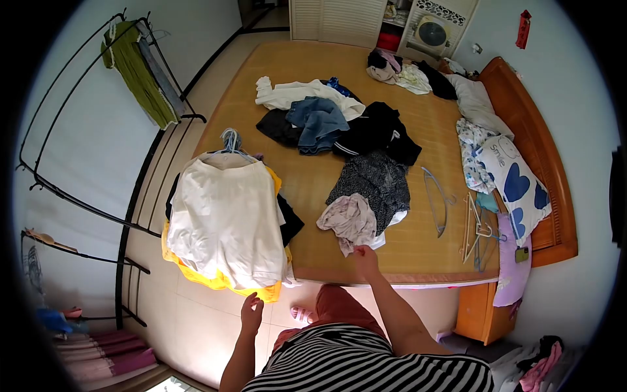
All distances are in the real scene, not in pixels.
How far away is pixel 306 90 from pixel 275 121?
25.6 cm

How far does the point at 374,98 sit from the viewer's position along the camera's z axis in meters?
1.107

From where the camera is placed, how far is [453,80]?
127.6 cm

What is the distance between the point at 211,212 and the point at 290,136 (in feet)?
1.719

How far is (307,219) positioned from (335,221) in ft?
0.383

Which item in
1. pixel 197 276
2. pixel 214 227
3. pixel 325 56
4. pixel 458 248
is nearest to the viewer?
pixel 214 227

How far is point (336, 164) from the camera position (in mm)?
926

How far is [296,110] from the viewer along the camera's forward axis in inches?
38.63

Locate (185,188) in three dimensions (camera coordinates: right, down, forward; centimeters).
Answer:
(-51.8, -3.5, 65.1)

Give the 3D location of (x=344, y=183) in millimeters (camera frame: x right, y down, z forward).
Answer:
(115, -64, 907)

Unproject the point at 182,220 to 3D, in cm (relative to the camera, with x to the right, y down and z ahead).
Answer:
(-52.5, 9.0, 63.7)

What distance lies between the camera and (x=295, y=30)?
1.872 meters

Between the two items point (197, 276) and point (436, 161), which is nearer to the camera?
point (197, 276)

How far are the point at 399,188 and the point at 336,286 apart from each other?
524 mm

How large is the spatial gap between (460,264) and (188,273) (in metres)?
1.332

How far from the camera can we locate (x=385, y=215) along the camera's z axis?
0.850 m

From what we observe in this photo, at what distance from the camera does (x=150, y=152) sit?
1.402m

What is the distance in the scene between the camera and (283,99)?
3.223 feet

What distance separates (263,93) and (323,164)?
22.20 inches

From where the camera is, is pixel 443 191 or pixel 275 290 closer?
pixel 275 290

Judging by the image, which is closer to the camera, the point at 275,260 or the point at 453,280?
the point at 275,260

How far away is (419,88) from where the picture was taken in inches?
47.77

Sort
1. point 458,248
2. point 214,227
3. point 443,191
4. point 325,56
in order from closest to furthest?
point 214,227 < point 458,248 < point 443,191 < point 325,56
